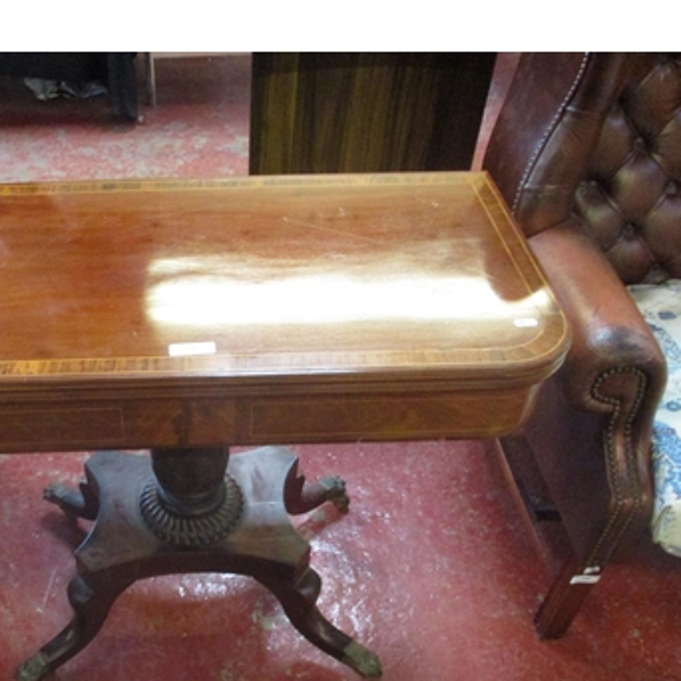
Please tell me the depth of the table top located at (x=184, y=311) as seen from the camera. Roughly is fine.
1.2 m
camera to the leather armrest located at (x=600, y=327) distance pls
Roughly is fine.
1.4 m
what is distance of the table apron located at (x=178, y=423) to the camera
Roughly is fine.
1.2 m
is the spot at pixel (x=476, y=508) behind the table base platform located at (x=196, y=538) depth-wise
yes
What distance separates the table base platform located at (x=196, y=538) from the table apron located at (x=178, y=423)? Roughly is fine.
0.4 m
